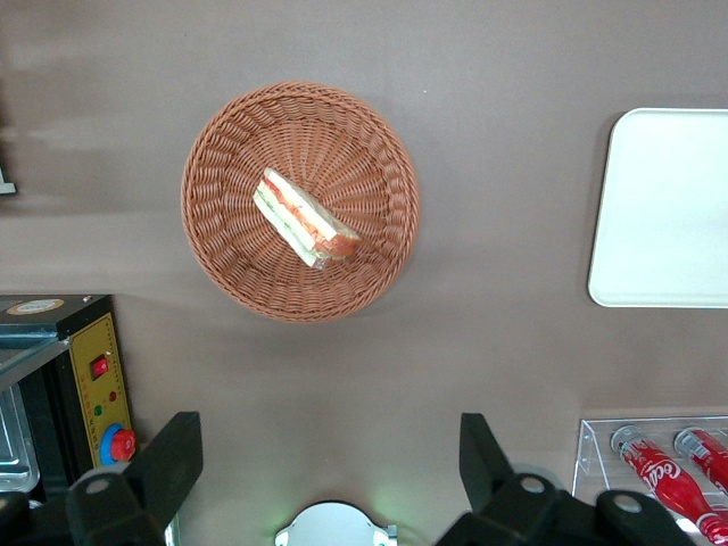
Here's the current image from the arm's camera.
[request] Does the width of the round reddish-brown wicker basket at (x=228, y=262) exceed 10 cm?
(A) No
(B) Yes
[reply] B
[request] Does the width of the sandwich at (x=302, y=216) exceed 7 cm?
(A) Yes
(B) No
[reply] B
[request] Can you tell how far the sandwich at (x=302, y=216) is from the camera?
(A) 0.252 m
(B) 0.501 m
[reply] B
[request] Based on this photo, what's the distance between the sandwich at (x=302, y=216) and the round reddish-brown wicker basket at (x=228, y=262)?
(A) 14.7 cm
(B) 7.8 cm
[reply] A
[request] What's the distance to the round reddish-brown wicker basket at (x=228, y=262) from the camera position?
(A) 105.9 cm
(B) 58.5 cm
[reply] B
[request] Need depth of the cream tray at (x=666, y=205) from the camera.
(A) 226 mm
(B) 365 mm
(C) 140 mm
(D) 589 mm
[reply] D
